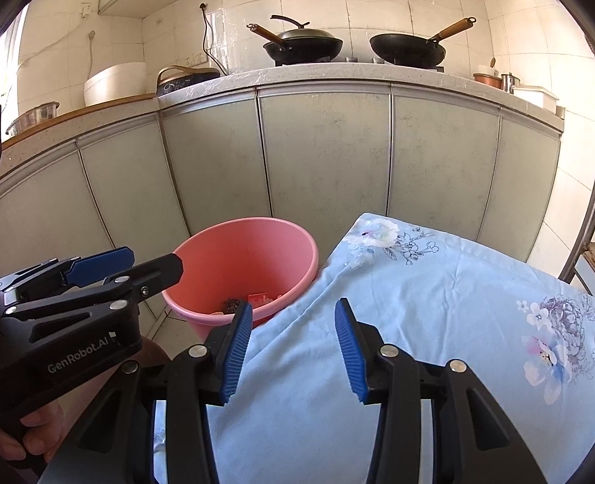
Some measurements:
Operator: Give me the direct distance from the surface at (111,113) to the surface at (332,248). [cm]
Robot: 86.9 cm
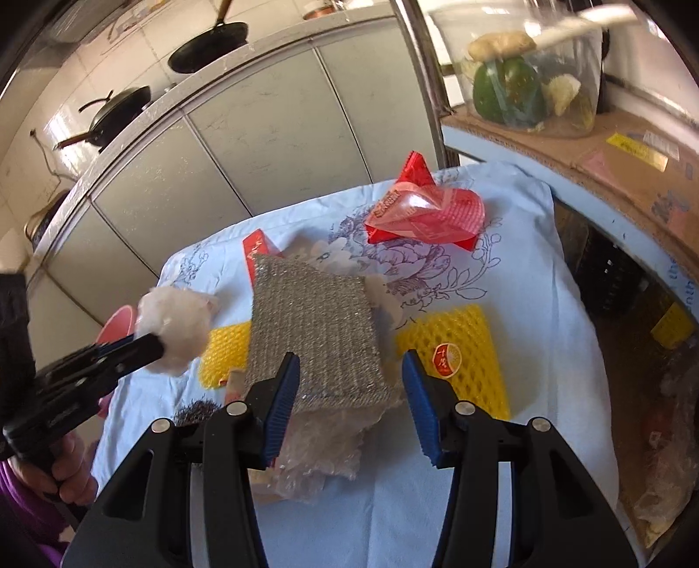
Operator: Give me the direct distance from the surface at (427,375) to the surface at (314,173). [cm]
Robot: 78.3 cm
